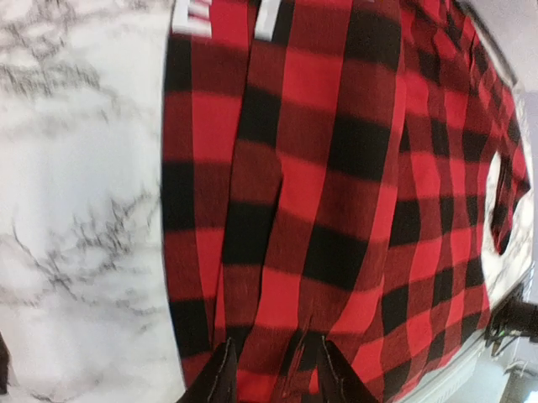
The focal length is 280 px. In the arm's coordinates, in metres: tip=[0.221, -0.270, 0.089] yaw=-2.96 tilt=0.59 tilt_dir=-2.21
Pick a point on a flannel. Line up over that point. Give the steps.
Flannel: at (329, 144)
Going straight down, the gripper lands at: (222, 294)
Gap right in the image: about 0.068 m
Gap up in the image: about 0.088 m
Image right, in the arm's axes = (cos(yaw), sin(yaw)) = (cos(-2.96), sin(-2.96)) = (-0.984, -0.181)
Image up, in the arm's axes = (-sin(yaw), cos(yaw)) = (0.181, -0.984)
Move = gap right * image right + gap up * image up = 0.068 * (-0.984, -0.181) + 0.088 * (0.181, -0.984) = (-0.051, -0.099) m
Target = tip + move = (0.221, -0.270) + (-0.051, -0.099) = (0.170, -0.369) m
Distance to move = sqrt((-0.051)^2 + (-0.099)^2) = 0.111 m
Lined up before the move (within 0.02 m)? 0.111 >= 0.02, so no
